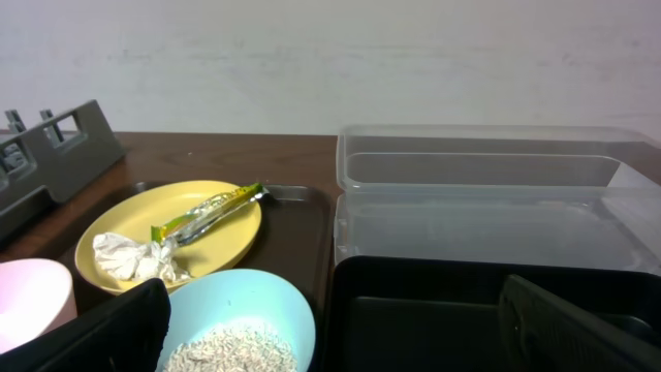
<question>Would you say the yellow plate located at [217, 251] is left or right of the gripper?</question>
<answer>Left, no doubt.</answer>
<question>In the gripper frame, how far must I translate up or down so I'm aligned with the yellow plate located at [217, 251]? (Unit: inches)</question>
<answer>Go 5.4 in down.</answer>
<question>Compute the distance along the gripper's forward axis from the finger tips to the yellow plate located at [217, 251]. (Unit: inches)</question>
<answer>8.5 in more.</answer>
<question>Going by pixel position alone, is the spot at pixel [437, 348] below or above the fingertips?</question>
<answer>In the camera image, the spot at pixel [437, 348] is below the fingertips.</answer>
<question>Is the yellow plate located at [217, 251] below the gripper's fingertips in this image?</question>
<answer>No.</answer>
